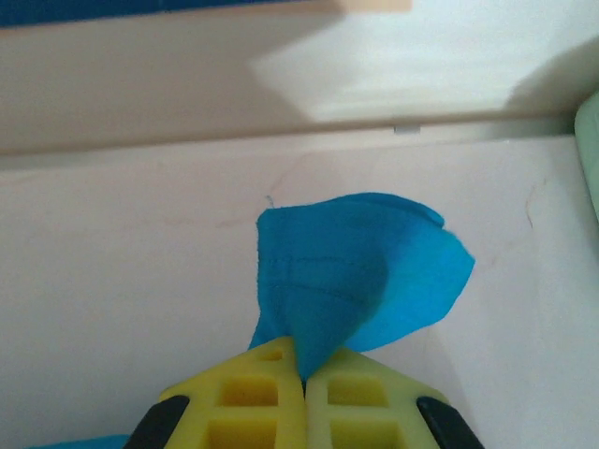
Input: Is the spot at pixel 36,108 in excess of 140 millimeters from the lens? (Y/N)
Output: Y
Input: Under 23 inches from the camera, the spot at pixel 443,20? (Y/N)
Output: Y
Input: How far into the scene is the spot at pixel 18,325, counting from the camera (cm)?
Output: Roughly 31.2 centimeters from the viewpoint.
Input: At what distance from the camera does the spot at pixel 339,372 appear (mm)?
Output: About 72 millimeters.
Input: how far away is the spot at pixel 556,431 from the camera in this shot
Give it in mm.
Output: Approximately 258 millimeters.
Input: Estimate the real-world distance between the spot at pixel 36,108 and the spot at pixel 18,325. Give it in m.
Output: Looks like 0.188 meters.
